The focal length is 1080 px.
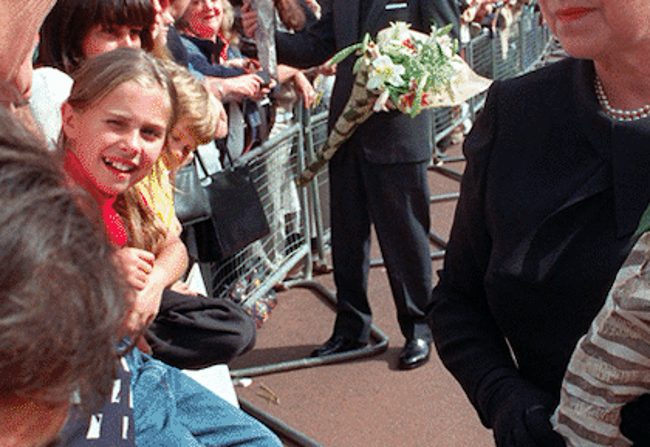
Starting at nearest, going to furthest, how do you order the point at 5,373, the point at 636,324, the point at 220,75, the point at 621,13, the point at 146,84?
the point at 5,373, the point at 636,324, the point at 621,13, the point at 146,84, the point at 220,75

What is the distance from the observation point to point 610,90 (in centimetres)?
239

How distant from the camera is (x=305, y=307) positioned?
23.8 feet

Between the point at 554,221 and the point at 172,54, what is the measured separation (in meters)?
2.85

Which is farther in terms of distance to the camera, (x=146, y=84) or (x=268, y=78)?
(x=268, y=78)

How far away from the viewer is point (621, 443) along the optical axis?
6.73 feet

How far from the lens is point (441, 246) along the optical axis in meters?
8.16

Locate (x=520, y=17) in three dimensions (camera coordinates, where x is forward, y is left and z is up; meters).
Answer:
(15.98, -2.88, 3.04)

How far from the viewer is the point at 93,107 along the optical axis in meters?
2.91

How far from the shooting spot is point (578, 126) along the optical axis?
2.36 m

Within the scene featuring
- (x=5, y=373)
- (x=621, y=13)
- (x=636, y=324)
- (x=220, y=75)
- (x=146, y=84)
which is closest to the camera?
(x=5, y=373)

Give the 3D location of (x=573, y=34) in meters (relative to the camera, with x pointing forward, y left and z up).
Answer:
(2.30, -0.53, 0.40)

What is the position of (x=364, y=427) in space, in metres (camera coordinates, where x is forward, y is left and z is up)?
(5.39, -0.19, -1.02)

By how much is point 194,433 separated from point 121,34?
5.43 feet

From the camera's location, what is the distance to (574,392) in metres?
2.06

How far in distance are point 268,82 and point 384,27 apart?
0.80m

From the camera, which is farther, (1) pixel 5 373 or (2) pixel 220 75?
(2) pixel 220 75

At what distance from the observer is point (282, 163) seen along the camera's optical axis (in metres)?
7.00

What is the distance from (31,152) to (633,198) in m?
1.63

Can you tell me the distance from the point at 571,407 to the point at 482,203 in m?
0.59

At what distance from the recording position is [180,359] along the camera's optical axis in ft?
10.3

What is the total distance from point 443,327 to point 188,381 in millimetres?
723
